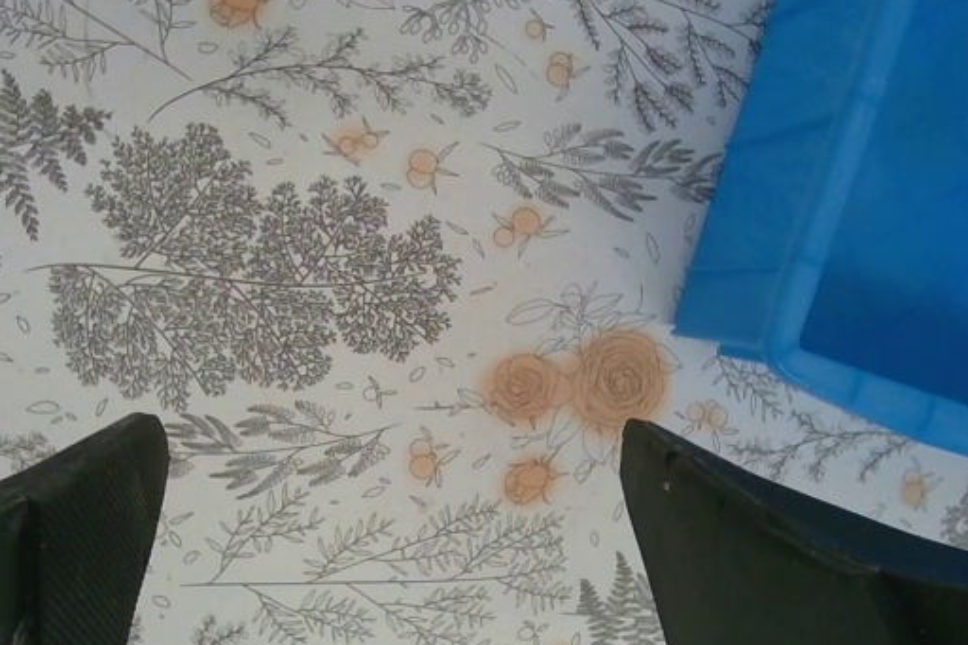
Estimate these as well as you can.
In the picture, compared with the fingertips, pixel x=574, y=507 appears lower.
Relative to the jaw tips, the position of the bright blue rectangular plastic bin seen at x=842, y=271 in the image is higher.
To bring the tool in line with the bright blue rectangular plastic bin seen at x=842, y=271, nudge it right.
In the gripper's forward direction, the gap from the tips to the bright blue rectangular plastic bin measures 5.8 inches.
